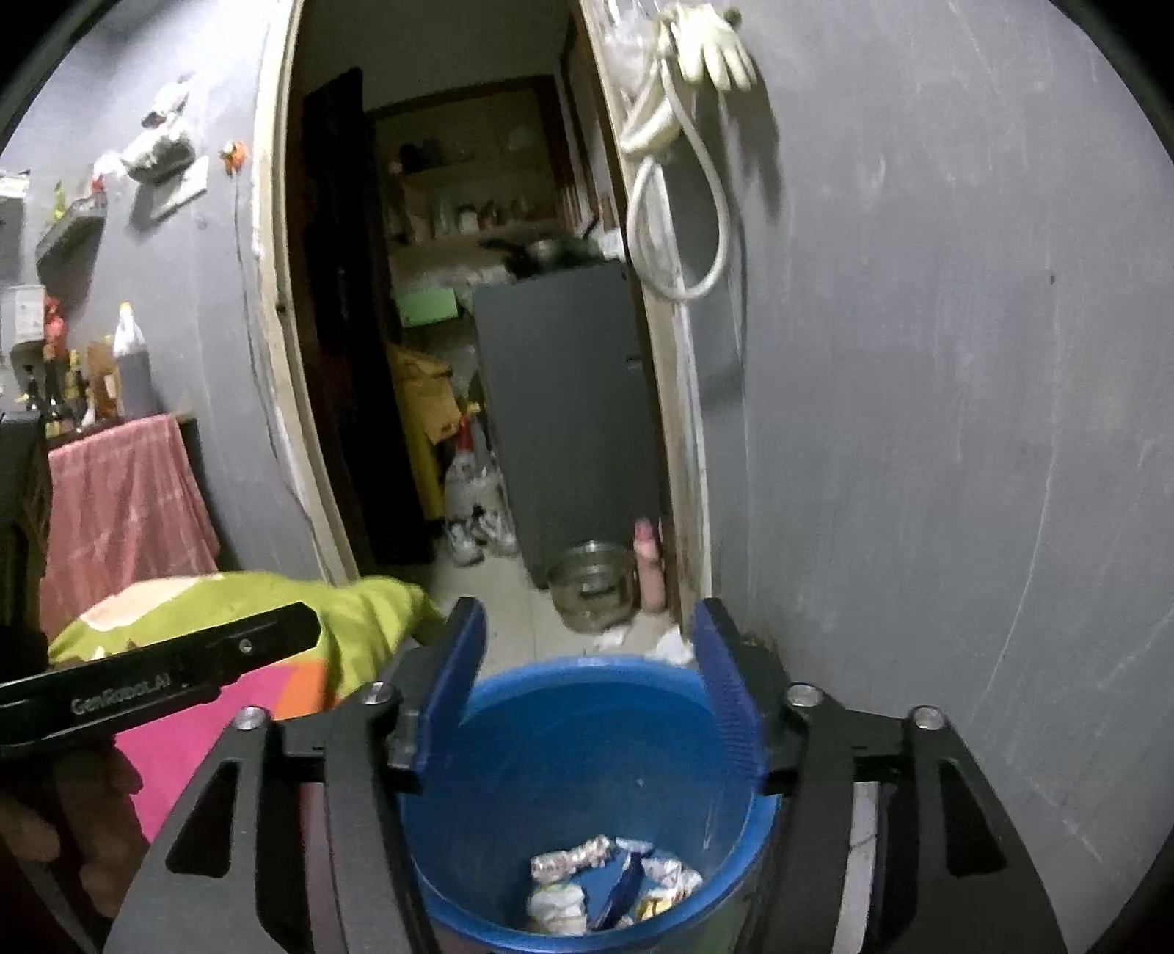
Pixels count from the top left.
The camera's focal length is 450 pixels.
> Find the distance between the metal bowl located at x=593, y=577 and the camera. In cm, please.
Estimated at 106.9 centimetres.
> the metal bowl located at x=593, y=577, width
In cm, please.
My estimate is 20.6 centimetres.
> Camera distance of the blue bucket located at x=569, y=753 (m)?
Roughly 0.377 metres.
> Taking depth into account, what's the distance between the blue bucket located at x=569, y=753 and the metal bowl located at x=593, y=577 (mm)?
About 695 millimetres apart.
